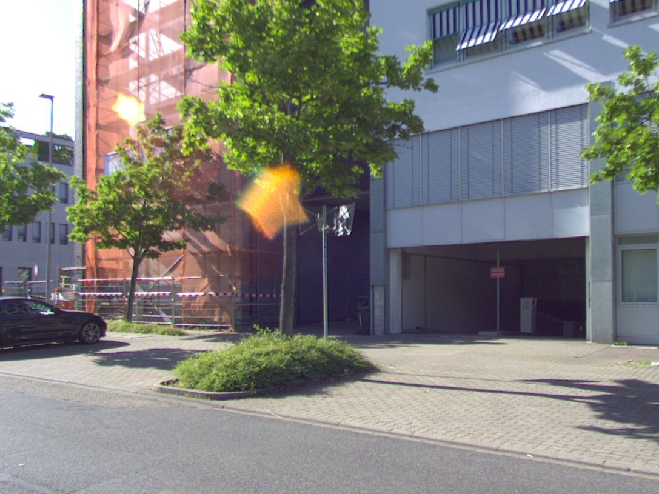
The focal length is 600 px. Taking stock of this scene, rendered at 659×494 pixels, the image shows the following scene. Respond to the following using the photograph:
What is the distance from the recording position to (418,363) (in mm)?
12355

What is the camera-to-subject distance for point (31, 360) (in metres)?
14.5

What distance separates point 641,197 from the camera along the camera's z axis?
15.1 metres

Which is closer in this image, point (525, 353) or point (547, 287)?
point (525, 353)

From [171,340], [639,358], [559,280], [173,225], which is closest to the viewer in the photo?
[639,358]

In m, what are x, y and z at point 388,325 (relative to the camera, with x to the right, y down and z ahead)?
(1.94, 2.52, 19.60)

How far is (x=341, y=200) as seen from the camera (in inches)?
411

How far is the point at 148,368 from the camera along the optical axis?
41.6 ft

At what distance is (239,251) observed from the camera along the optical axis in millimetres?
22664

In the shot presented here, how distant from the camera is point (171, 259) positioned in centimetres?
2459

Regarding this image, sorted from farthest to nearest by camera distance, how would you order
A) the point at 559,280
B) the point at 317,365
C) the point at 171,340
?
the point at 559,280 > the point at 171,340 > the point at 317,365

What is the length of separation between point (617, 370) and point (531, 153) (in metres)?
7.79

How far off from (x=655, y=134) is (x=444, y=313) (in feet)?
44.7

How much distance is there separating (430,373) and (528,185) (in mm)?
8103

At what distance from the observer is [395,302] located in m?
19.8

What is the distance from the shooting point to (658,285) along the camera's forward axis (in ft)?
49.9

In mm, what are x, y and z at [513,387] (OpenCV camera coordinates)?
(2918, 2146, 9377)

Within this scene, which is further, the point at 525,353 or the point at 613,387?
the point at 525,353

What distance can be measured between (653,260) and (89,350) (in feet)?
49.5

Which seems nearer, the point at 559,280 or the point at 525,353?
the point at 525,353

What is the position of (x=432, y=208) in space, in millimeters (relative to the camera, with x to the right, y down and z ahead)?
(3218, -1168, 18802)

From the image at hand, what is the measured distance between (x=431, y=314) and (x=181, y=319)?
425 inches

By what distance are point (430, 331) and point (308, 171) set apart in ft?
43.2
